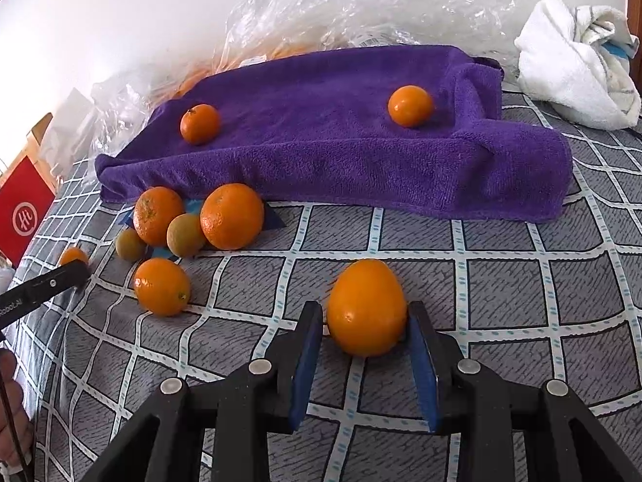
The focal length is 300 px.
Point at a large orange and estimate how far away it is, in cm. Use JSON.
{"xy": [367, 305], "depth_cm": 10.3}
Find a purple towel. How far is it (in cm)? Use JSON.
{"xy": [308, 130], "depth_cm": 23.6}
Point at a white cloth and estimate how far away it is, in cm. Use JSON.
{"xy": [567, 68], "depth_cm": 18.0}
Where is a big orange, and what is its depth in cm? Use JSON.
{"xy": [159, 204], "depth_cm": 16.4}
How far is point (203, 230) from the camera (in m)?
0.16
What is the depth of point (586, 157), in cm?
17.4
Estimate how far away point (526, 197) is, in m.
0.14
